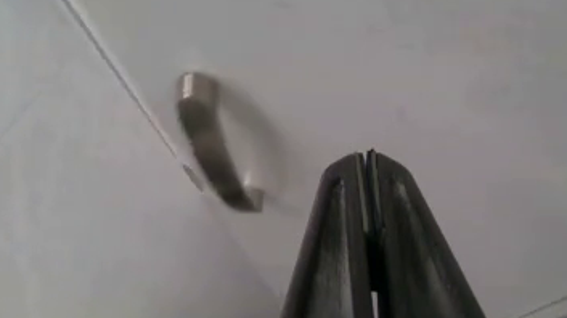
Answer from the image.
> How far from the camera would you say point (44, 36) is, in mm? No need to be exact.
roughly 1126mm
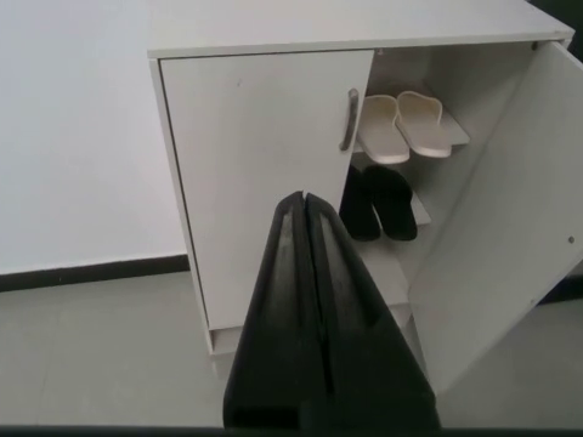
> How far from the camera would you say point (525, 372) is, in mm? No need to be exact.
roughly 1007mm
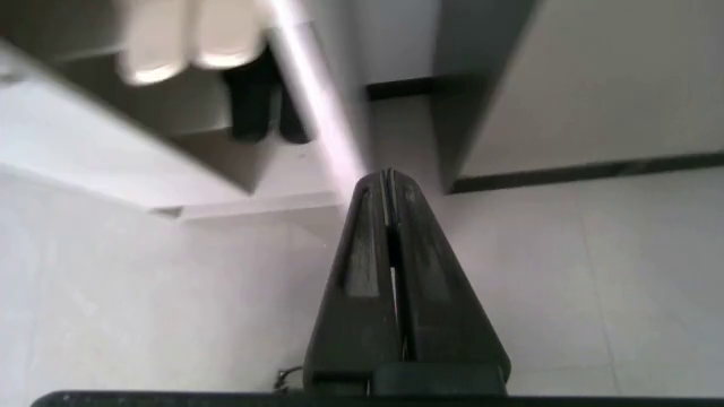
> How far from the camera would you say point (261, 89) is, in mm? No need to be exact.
roughly 610mm
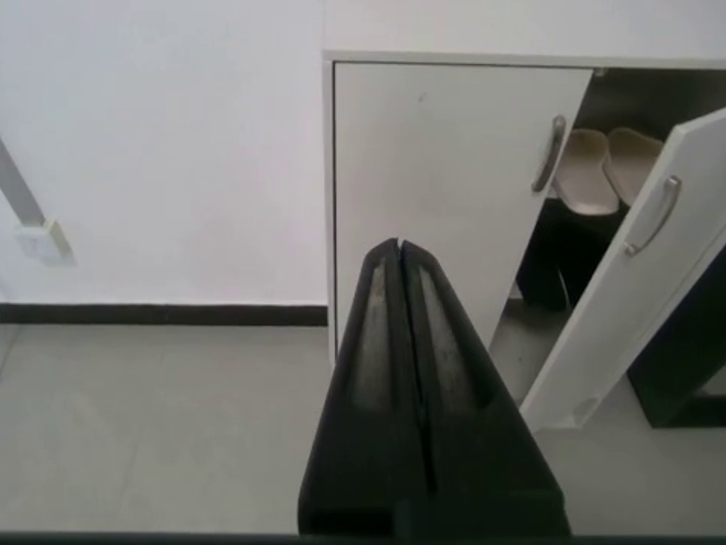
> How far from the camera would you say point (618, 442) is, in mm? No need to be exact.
roughly 1006mm
